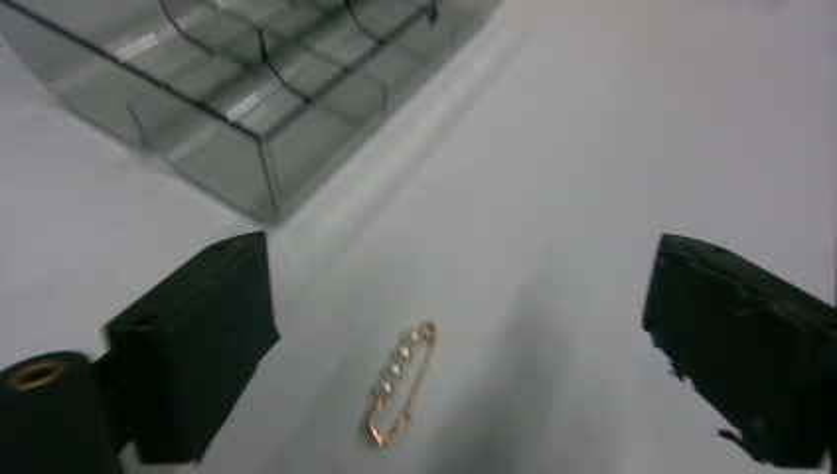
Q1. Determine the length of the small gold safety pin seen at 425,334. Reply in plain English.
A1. 1.5 inches end to end.

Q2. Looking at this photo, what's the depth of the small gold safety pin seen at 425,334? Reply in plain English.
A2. It's about 5.3 inches away.

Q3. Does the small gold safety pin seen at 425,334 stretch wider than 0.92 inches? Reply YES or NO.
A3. NO

